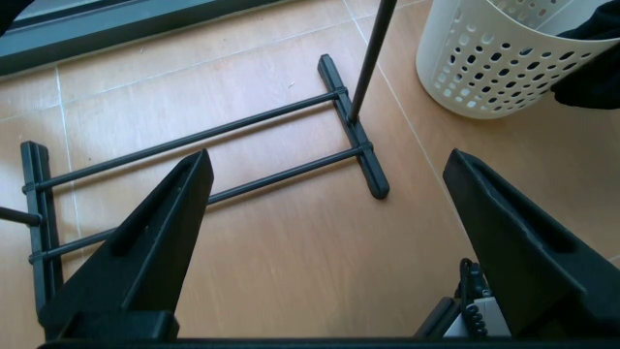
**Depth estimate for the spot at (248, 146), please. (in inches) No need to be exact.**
~32 in

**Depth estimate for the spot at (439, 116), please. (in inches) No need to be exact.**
~34 in

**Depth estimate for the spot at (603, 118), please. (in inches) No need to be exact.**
~35 in

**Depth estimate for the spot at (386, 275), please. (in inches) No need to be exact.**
~29 in

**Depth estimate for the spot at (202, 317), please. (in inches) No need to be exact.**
~27 in

